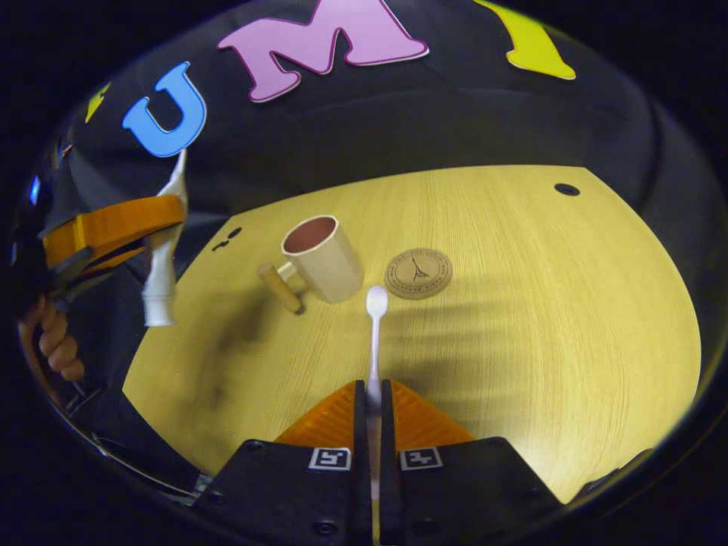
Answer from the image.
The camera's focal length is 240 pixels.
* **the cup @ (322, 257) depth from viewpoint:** 26.5 centimetres
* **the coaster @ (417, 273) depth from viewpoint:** 31.1 centimetres
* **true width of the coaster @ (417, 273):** 8.9 centimetres
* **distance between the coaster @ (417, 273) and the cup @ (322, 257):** 12.6 centimetres
